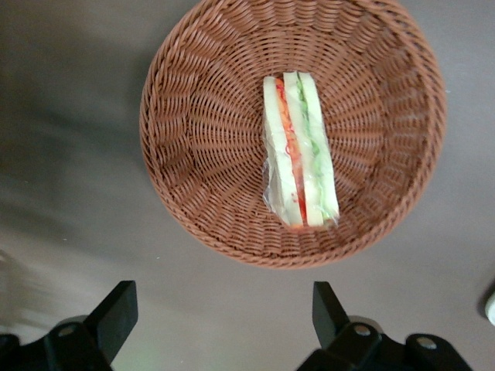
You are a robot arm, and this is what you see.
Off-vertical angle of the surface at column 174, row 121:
30°
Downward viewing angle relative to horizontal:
67°
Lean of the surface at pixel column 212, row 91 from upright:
85°
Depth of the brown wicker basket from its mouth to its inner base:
1.7 inches
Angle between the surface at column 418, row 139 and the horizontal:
65°
